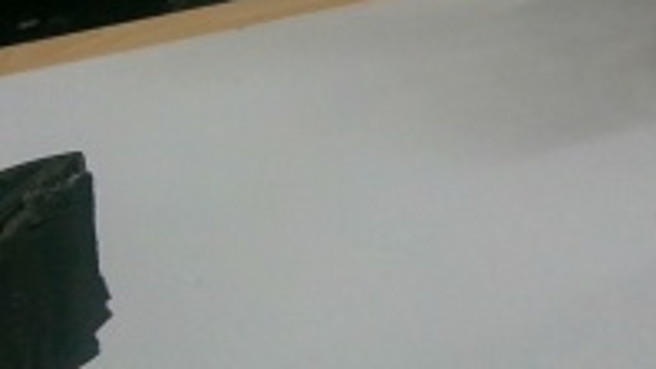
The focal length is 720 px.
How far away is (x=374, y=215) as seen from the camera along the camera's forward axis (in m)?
0.27

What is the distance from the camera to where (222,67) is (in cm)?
38.0

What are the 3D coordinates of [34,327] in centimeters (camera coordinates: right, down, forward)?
(-3.0, 1.5, 7.7)

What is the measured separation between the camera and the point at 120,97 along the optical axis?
1.191ft

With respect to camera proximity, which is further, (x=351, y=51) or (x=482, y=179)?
(x=351, y=51)

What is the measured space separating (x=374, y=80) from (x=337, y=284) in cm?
14.2

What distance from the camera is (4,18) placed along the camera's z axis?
6.017ft

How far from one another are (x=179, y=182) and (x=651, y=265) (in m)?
0.18

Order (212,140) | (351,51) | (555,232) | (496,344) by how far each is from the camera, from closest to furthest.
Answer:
(496,344) → (555,232) → (212,140) → (351,51)

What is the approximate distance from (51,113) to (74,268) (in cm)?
29.5

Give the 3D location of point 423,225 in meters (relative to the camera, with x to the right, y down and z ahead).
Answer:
(0.035, 0.015, 0.257)

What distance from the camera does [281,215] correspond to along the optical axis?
271mm

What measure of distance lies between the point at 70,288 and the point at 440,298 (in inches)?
6.25

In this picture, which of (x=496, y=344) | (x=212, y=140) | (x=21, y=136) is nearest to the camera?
(x=496, y=344)

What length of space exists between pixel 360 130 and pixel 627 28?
167 mm

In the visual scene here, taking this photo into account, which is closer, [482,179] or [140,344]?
[140,344]

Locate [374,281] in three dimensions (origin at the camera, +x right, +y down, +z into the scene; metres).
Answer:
(0.016, 0.032, 0.237)

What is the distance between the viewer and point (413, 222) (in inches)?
10.22

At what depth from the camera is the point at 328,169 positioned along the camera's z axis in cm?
29.3

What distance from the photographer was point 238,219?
0.895ft

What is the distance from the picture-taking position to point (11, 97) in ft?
1.24

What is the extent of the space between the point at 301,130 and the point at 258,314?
0.361ft

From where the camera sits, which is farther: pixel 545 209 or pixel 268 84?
pixel 268 84
